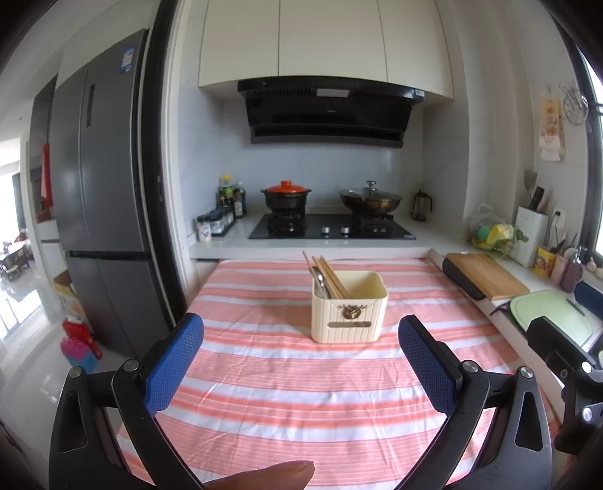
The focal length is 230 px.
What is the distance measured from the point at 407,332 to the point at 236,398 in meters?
0.388

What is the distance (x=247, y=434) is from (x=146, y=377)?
13.55 inches

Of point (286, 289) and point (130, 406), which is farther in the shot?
point (286, 289)

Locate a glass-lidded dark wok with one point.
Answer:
[371, 200]

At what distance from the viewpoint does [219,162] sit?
4.117 ft

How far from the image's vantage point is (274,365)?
1.446 feet

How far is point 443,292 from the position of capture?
26.11 inches

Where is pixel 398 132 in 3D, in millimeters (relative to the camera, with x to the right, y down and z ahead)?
(571, -671, 1131)

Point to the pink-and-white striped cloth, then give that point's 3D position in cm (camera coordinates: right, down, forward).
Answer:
[286,396], at (-2.3, 27.1, 36.9)

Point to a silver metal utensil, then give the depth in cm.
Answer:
[321,285], 55.0 cm

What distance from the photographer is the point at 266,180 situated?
1.372m

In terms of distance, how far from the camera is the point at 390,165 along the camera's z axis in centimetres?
131.8

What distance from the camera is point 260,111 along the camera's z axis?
1053 mm

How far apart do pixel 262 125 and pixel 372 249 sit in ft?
2.826

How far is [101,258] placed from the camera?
87.9cm

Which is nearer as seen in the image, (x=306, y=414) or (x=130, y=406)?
(x=130, y=406)

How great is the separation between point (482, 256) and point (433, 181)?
627 mm

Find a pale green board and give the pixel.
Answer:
[550,315]

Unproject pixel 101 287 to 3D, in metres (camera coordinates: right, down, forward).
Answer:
(-1.120, 0.214, 0.947)

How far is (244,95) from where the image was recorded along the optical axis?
929 millimetres

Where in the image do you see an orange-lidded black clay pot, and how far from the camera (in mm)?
[285, 196], 1064 mm

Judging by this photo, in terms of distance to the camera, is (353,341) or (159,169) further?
(159,169)
